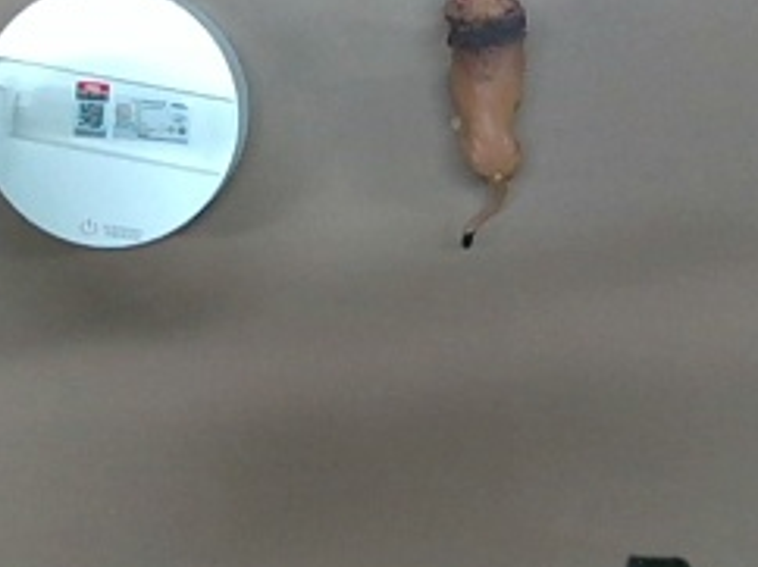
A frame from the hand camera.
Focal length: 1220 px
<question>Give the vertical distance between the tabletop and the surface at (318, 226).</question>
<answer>Relative to the tabletop, the height of the surface at (318, 226) is 0.0 cm.</answer>
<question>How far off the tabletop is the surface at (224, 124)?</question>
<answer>The surface at (224, 124) is 2.9 cm above the tabletop.</answer>
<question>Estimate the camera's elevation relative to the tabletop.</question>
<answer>The camera is 56.8 cm above the tabletop.</answer>
